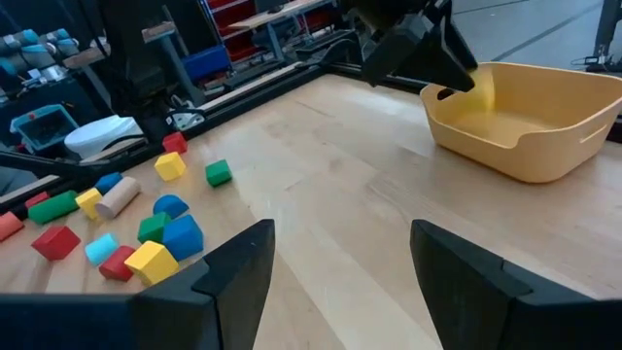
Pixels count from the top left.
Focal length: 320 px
lateral delta fingertips to the red block seen at (56, 242) 32.3 centimetres left
Should the TCP slide left or right to align with the yellow bin seen at (512, 124)? Right
In the wrist-mounted camera's picture, how far above or below the tool's aim does the red block seen at (56, 242) appear? 15.5 centimetres down
How far forward, along the gripper's axis, is the red block seen at (56, 242) from the tips of the jaws? About 23.4 centimetres
